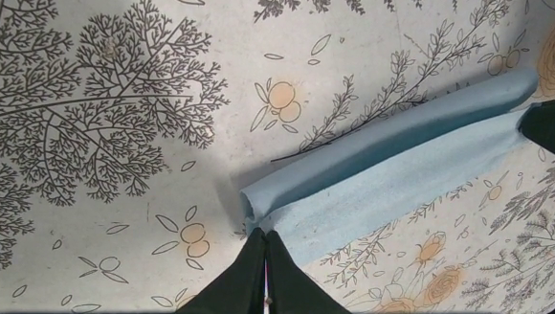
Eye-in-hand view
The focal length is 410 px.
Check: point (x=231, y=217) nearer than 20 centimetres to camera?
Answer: yes
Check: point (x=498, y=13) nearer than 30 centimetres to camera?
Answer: yes
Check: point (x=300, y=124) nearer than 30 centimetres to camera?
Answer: yes
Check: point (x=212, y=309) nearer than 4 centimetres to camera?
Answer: no
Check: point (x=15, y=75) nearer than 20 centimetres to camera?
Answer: yes
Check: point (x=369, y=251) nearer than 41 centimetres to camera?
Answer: yes
